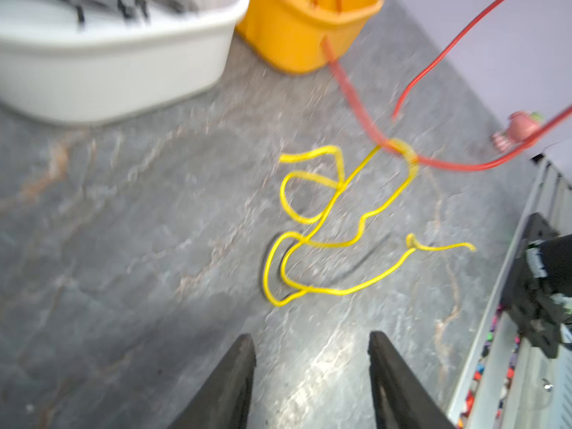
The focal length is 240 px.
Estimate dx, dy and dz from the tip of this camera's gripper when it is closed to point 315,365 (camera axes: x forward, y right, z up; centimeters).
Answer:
(5.6, 1.1, -3.8)

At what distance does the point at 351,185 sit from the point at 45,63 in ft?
0.658

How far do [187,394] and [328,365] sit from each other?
0.081 metres

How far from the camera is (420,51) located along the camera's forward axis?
1.340ft

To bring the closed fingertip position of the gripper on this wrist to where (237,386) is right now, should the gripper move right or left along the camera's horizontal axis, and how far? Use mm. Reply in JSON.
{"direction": "left", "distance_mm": 22}

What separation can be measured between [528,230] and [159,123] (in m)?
0.442

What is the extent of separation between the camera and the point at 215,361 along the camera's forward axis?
0.444ft

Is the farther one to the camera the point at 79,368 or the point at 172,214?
the point at 172,214

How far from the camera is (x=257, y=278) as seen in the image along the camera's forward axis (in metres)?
0.160

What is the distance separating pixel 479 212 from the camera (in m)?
0.280

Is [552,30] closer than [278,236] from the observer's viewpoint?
No

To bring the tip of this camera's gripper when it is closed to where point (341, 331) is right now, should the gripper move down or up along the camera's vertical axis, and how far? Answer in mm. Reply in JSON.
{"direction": "down", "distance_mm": 25}

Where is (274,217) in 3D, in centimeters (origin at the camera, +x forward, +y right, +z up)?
(18.0, -0.8, -0.2)

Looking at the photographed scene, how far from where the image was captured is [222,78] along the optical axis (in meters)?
0.216

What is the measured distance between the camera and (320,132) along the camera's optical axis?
234mm

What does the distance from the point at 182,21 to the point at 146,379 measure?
0.170m

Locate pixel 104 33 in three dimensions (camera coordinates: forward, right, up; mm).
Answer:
(112, -79, 75)

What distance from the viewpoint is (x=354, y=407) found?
149 millimetres

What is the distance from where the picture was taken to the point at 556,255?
0.242m

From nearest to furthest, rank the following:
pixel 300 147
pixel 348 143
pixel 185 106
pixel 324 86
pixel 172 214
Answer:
pixel 172 214 < pixel 185 106 < pixel 300 147 < pixel 348 143 < pixel 324 86

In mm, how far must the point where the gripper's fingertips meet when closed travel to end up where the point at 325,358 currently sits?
72

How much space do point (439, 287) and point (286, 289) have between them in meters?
0.150

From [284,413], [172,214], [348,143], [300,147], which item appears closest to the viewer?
[284,413]

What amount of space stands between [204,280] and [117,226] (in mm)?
56

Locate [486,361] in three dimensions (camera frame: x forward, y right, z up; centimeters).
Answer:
(20.3, 18.0, -12.3)

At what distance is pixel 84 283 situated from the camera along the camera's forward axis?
5.16 inches

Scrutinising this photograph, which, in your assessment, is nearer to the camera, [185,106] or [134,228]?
[134,228]
